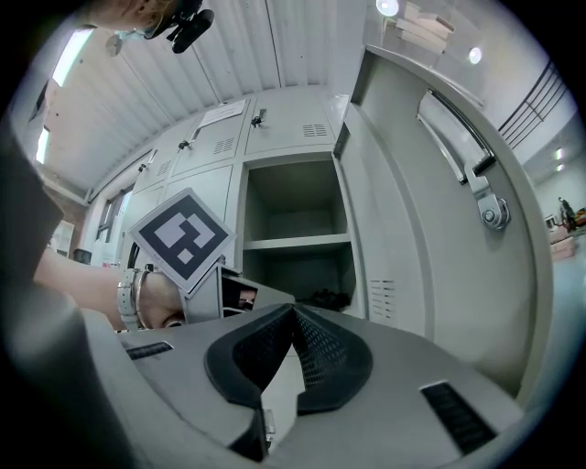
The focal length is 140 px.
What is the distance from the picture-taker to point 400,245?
13.6 cm

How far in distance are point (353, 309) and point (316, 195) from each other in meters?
0.450

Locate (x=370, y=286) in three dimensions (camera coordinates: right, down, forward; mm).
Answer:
(139, 96, 221)

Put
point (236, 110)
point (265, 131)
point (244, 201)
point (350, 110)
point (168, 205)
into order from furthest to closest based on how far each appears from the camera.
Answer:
point (236, 110) > point (265, 131) > point (244, 201) > point (350, 110) > point (168, 205)

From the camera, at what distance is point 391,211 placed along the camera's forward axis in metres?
0.148

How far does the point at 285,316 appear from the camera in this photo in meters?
0.092

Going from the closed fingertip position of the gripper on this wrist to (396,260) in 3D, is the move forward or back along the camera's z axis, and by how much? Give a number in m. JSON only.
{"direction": "forward", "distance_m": 0.036}

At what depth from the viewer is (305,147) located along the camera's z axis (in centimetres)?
33.6

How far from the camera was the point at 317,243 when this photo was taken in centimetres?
31.9

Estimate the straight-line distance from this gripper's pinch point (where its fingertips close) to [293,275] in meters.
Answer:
0.557

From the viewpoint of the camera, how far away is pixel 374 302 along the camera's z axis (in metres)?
0.203

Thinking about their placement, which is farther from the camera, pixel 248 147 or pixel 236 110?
pixel 236 110

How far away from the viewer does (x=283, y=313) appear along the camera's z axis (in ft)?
0.302

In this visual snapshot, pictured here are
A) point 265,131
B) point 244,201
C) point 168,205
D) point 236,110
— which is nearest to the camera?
point 168,205

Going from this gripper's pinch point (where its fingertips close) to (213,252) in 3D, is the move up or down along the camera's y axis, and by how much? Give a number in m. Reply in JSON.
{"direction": "up", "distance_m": 0.037}

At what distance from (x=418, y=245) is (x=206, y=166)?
510 millimetres

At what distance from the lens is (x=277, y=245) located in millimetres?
324

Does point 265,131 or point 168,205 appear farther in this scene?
point 265,131

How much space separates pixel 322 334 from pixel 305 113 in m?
0.573

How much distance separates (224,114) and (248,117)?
5.90 inches

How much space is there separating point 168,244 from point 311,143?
38.9 cm

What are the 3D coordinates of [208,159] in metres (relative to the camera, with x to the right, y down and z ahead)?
(-0.267, -0.231, 0.365)

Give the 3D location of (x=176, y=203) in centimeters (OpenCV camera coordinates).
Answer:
(-9.4, -2.4, 9.1)

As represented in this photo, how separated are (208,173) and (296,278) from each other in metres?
0.550

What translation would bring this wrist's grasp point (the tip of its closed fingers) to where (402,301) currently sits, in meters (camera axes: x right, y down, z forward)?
(0.134, 0.027, 0.020)

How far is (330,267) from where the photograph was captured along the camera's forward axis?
634mm

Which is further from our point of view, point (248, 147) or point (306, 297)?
point (306, 297)
